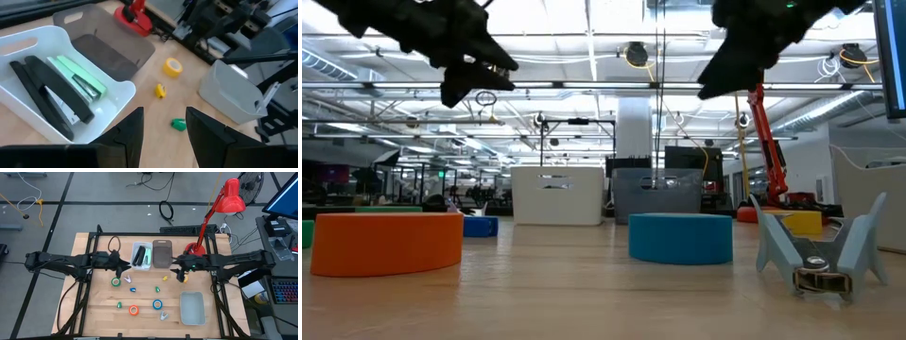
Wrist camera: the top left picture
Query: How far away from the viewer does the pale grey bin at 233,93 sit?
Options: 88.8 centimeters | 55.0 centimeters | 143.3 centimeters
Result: 55.0 centimeters
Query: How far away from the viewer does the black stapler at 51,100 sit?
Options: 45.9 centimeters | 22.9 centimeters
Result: 22.9 centimeters
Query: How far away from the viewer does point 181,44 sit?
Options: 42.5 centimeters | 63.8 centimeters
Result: 63.8 centimeters
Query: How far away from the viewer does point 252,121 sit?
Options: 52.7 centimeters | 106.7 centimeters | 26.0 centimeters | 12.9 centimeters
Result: 52.7 centimeters
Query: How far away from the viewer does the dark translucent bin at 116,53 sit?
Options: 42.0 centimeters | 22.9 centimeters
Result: 42.0 centimeters
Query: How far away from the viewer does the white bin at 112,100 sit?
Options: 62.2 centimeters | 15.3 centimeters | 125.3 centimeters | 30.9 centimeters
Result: 30.9 centimeters
